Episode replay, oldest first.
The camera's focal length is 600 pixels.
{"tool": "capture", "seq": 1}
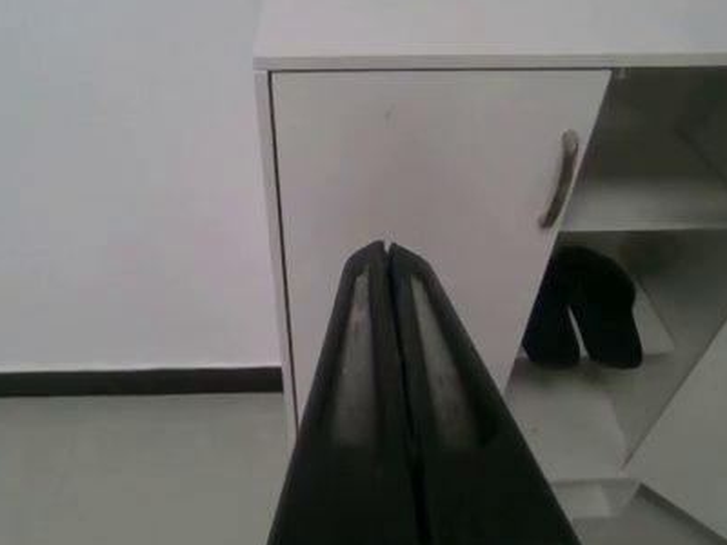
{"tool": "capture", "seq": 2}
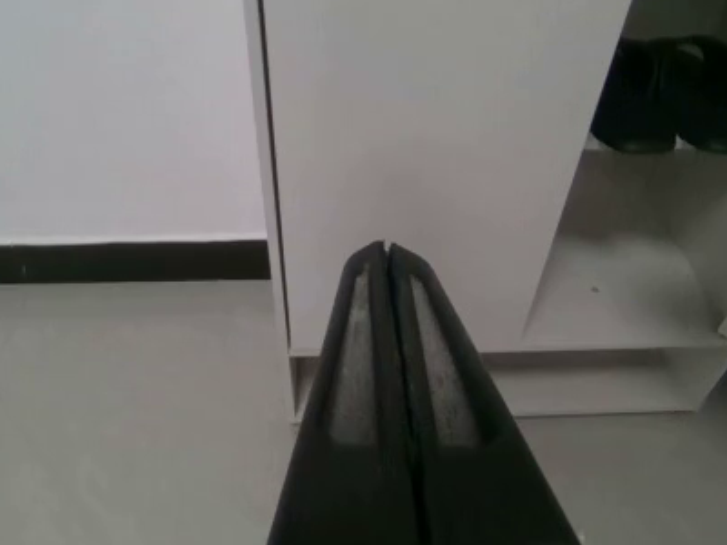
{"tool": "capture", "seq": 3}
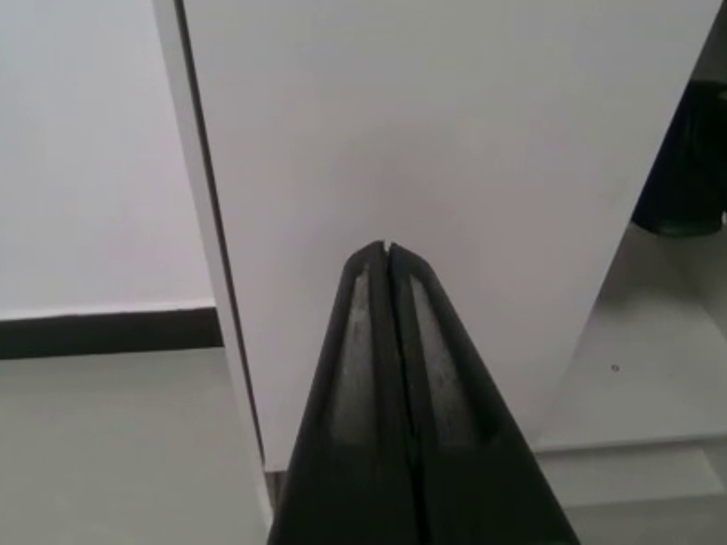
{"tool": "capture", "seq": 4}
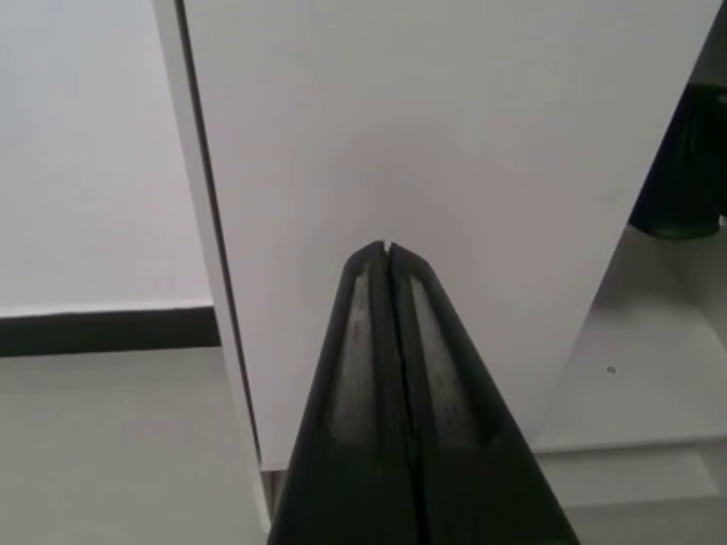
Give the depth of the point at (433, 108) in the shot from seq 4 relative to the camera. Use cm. ~25.6 centimetres
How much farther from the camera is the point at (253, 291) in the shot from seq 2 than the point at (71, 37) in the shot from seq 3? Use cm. 33.3 centimetres
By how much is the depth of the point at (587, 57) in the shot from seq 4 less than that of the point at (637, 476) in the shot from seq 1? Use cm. 53.4 centimetres
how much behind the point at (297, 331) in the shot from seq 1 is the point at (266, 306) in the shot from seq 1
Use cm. ~34.5 centimetres
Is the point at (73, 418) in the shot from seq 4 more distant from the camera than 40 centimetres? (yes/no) Yes
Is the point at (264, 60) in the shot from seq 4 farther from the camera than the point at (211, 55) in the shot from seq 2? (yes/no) No
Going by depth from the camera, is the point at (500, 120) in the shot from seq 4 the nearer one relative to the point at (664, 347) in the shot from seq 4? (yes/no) Yes
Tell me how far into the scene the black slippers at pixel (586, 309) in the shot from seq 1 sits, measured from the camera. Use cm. ~73.3 centimetres
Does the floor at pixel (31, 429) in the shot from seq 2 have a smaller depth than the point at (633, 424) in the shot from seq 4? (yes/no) No
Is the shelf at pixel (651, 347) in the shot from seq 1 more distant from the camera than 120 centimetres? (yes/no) No
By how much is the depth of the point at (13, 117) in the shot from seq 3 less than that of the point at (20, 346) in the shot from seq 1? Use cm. 39.6 centimetres
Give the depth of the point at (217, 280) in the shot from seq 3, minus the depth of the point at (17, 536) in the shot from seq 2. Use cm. -25.6 centimetres
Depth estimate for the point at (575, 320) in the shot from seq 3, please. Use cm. ~37.4 centimetres
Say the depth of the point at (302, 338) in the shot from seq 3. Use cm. ~34.4 centimetres
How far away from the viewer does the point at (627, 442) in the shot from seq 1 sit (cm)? ~81.7 centimetres
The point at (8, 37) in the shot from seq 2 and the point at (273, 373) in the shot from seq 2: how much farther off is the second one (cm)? ~12.2 centimetres
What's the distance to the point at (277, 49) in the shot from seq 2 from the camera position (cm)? ~35.1 centimetres
